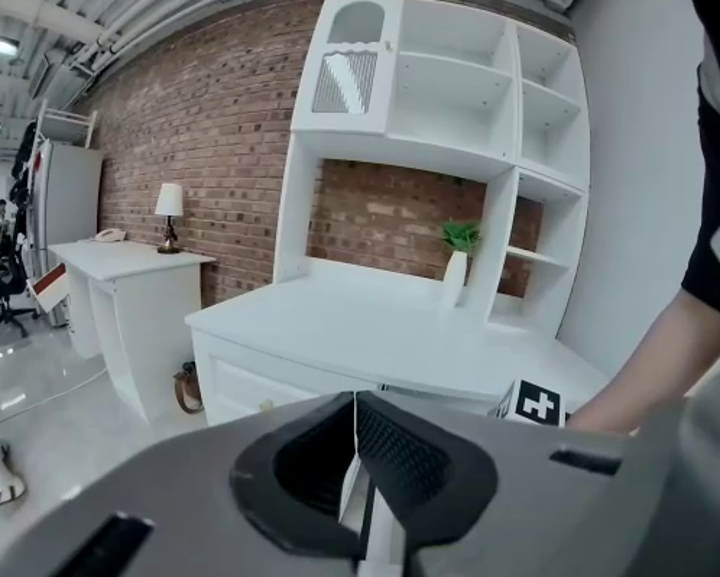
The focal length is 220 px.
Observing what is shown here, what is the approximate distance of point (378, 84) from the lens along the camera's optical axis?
1.700 ft

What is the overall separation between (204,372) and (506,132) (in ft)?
3.59

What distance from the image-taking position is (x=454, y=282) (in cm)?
77.7

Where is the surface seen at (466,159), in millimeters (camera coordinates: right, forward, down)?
(347, 612, -415)

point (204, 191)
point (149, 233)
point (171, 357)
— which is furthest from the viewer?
point (149, 233)

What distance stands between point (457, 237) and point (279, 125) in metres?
0.98

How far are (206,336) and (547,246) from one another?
1.12m

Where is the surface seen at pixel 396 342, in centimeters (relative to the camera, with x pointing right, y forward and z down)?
(8.0, 46.5, 11.6)

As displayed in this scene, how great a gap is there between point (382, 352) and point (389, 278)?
1.701ft

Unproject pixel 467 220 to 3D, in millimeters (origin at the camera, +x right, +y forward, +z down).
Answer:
(468, 876, -293)

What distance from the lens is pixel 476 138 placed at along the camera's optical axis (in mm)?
735

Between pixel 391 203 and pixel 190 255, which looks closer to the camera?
pixel 391 203

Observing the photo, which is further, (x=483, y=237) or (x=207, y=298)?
(x=207, y=298)

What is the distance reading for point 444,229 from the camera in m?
0.76

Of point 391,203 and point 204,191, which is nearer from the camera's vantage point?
point 391,203

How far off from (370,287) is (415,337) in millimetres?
425

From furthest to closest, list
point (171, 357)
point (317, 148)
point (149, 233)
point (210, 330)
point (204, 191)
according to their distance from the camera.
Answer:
point (149, 233), point (204, 191), point (171, 357), point (317, 148), point (210, 330)

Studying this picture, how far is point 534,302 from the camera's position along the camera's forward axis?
2.470ft

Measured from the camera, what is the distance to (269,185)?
96.4 centimetres

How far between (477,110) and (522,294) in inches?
32.90

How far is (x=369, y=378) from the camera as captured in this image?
0.34m

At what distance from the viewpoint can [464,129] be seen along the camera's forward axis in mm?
734

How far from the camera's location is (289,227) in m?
0.73
